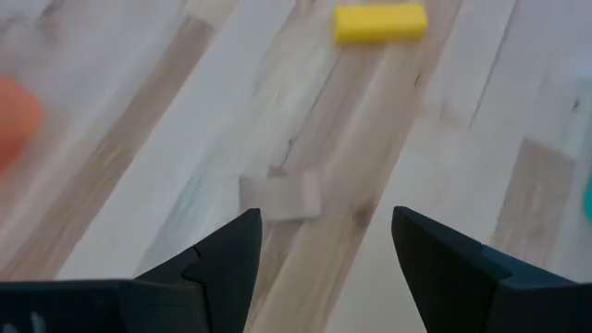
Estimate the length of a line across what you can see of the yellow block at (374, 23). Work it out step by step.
True size ≈ 7.7 cm
Edges: (334, 25), (427, 21)
Apparent size = √((427 − 334)² + (25 − 21)²) = 93 px
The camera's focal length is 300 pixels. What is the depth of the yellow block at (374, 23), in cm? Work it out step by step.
Depth = focal length × true size ÷ apparent size = 300 × 7.7 ÷ 93 = 24.8 cm
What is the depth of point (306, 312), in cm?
20.2
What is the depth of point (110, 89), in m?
0.23
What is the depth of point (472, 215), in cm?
22.4
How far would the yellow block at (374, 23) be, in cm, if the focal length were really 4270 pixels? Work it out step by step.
Depth = focal length × true size ÷ apparent size = 4270 × 7.7 ÷ 93 = 353.5 cm
